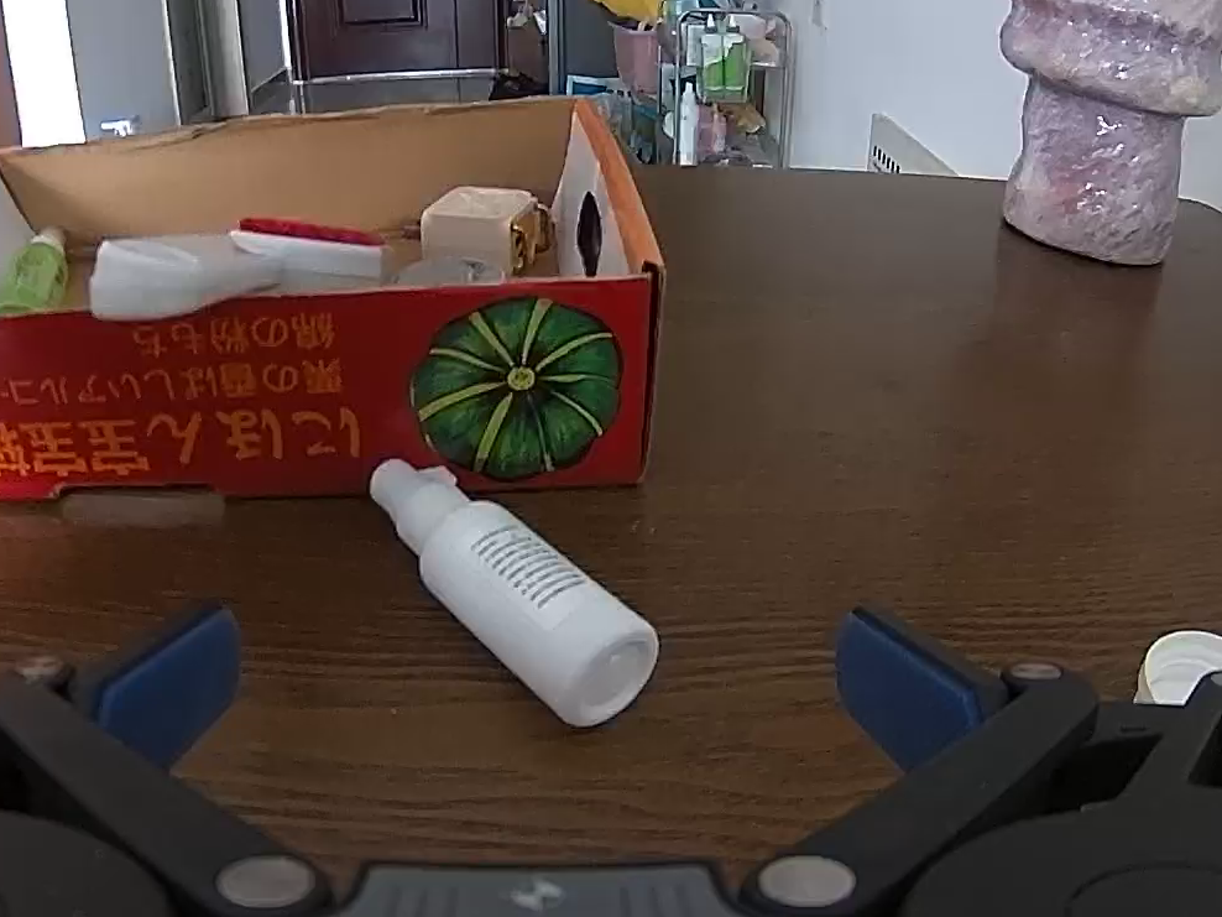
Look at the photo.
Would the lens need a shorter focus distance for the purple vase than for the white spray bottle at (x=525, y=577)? No.
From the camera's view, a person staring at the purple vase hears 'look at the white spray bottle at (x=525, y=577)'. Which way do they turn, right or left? Left.
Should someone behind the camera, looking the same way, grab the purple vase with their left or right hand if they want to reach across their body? Left.
